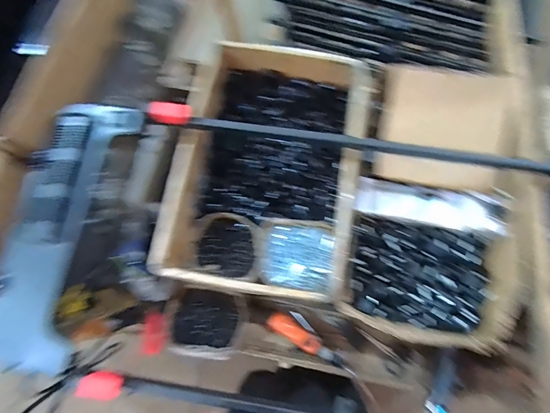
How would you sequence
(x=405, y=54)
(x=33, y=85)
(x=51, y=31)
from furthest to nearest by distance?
(x=405, y=54) > (x=51, y=31) > (x=33, y=85)

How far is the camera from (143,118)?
0.646 metres

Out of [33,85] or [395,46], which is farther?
[395,46]

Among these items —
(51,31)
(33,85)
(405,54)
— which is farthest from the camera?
(405,54)

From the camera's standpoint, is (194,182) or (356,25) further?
(356,25)

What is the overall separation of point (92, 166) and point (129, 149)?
0.437ft

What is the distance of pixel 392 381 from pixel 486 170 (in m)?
0.503

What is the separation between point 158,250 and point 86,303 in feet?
0.647

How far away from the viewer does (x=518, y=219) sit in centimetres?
61.1

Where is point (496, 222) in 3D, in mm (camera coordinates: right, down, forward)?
(466, 34, 638)

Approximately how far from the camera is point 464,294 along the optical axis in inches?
25.62

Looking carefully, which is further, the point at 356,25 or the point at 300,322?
the point at 356,25

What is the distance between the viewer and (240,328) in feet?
2.310

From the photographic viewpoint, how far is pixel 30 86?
2.040 feet

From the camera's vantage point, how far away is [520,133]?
626 millimetres

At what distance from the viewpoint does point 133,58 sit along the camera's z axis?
744mm

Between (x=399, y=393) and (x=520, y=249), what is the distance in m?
0.392

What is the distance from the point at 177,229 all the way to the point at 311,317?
37.7 centimetres

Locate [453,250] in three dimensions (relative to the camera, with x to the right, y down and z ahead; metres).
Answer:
(0.396, 0.097, 0.679)

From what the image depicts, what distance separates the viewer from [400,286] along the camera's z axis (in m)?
0.684

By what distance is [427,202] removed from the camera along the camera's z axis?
70.1 cm

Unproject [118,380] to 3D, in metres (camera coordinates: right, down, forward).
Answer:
(-0.245, 0.275, 0.520)

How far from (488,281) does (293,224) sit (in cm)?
43.0
